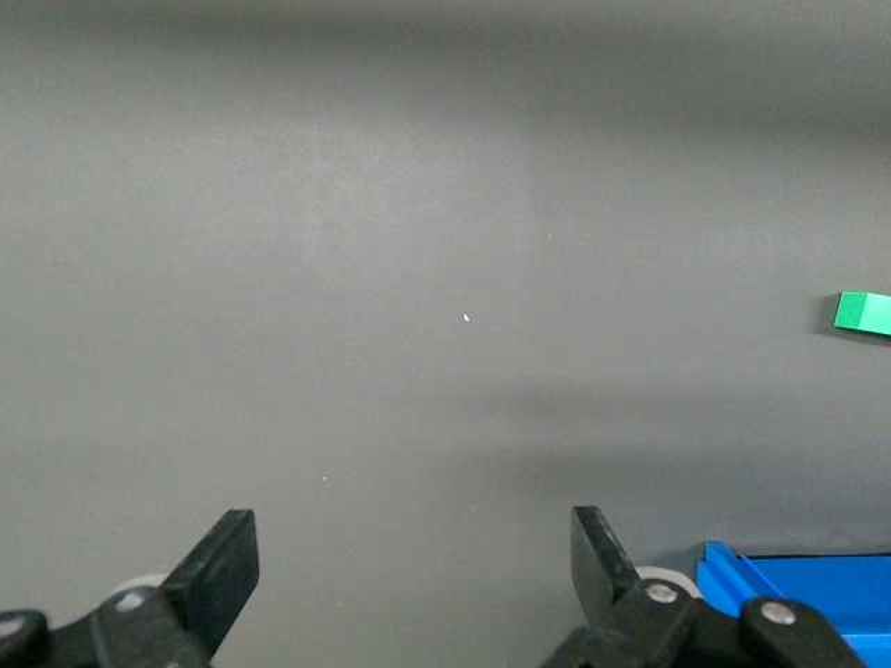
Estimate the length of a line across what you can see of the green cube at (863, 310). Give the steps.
Actual span ~ 3.6 cm
Edges: (861, 331), (866, 292)
Apparent span = sqrt((866 - 861)**2 + (331 - 292)**2) = 39 px
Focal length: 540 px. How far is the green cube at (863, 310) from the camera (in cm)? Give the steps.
Depth = focal length * actual span / apparent span = 540 * 3.6 / 39 = 49.8 cm
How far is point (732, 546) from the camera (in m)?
0.570
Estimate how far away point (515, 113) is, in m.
0.514
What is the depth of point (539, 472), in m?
0.562
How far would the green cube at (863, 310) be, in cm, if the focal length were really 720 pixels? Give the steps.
Depth = focal length * actual span / apparent span = 720 * 3.6 / 39 = 66.5 cm
